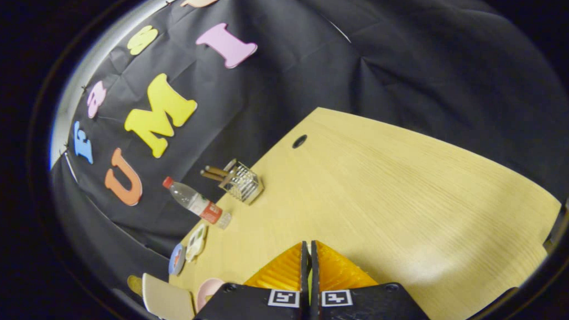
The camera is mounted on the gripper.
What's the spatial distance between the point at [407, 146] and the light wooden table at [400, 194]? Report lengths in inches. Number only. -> 3.6
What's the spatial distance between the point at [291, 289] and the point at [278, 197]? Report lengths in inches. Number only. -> 12.3
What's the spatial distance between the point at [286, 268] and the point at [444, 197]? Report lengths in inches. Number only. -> 6.8
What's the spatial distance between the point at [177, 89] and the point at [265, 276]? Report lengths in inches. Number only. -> 34.7
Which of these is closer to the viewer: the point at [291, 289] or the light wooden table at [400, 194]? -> point at [291, 289]
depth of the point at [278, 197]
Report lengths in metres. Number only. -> 0.382
